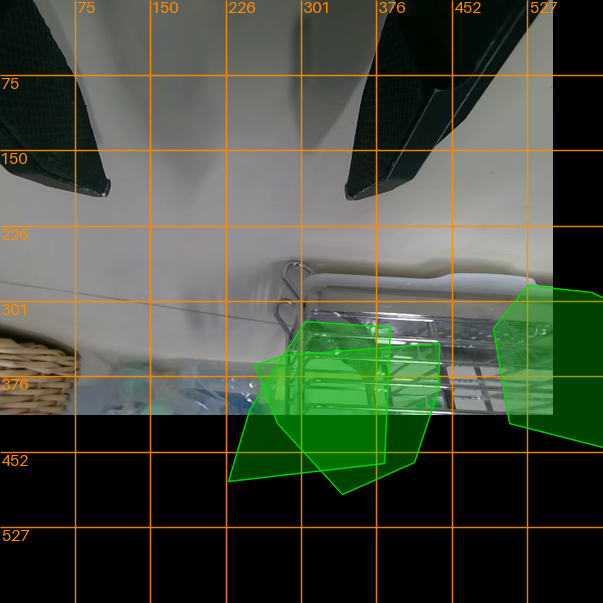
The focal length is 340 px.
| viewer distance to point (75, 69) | 3.8 in |
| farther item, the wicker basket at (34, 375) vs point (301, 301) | the wicker basket at (34, 375) |
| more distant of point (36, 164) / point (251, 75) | point (251, 75) |
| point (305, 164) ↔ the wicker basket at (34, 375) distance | 12.7 in |
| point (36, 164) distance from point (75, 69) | 1.5 in |
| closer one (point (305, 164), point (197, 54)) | point (197, 54) |
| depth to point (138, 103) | 4.2 in |
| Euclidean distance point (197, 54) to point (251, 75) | 0.6 in |
